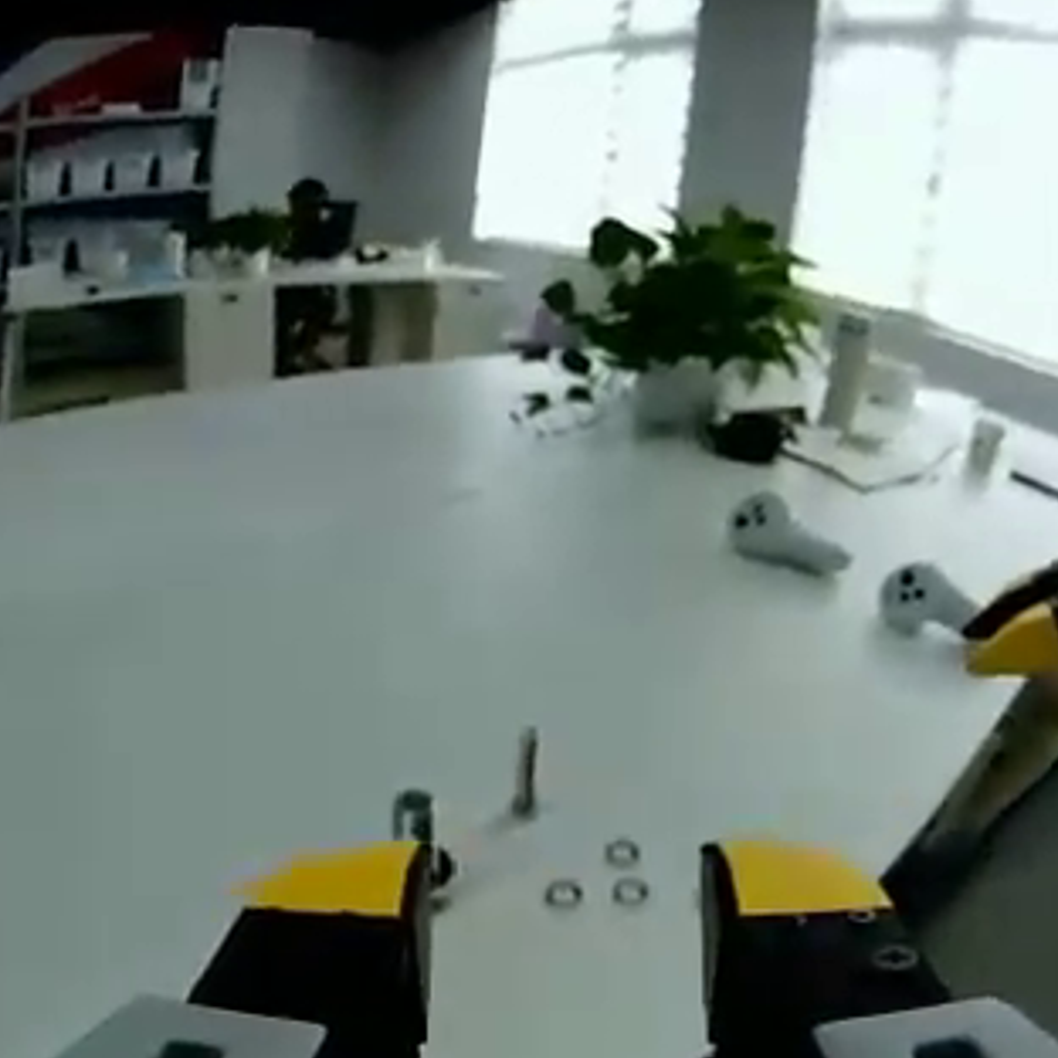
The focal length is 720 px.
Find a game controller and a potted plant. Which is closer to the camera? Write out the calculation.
Game controller: pixel (761, 530), depth ≈ 71.8 cm
Potted plant: pixel (700, 296), depth ≈ 102.7 cm
Compare the depths: 71.8 < 102.7
Answer: game controller
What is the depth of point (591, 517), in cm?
77.9
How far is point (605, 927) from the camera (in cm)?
31.9
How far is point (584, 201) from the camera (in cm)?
383.4
